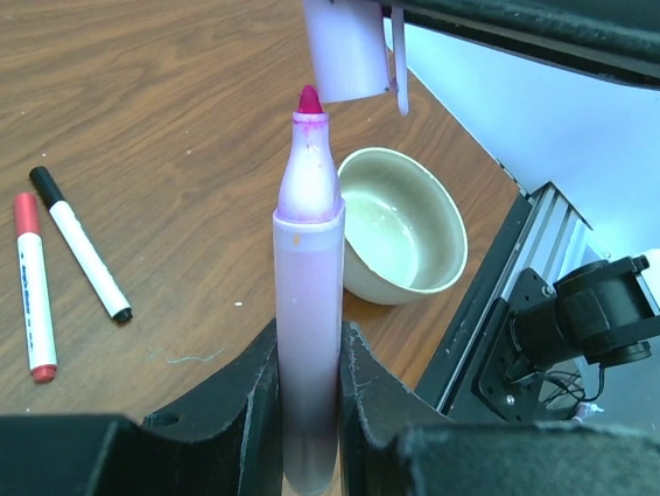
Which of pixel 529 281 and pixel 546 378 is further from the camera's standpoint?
pixel 529 281

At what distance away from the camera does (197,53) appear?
446 mm

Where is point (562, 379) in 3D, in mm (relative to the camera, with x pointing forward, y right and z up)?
(485, 254, -144)

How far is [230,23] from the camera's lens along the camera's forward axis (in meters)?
0.49

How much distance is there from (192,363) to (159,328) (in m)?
0.03

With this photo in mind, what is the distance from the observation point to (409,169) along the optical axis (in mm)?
438

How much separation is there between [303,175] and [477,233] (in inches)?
19.28

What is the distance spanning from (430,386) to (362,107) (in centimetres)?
32.4

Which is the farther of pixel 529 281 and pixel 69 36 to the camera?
pixel 529 281

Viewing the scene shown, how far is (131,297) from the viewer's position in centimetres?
31.3

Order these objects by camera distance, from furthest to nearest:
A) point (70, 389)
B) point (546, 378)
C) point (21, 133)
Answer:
1. point (546, 378)
2. point (21, 133)
3. point (70, 389)

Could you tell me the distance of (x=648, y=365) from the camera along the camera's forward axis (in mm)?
589

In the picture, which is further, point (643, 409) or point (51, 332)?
point (643, 409)

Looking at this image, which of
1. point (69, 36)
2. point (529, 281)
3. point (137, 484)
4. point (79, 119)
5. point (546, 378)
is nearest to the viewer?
point (137, 484)

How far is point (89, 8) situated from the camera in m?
0.41

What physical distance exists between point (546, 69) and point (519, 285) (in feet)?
0.98

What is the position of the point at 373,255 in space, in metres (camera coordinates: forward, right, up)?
(0.435, 0.042, -0.007)

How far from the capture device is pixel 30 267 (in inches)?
11.15

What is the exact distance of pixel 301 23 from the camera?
552mm

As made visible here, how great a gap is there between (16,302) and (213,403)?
261mm

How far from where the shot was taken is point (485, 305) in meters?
0.50

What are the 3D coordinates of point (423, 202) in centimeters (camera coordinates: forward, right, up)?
(45.1, 9.3, 4.5)
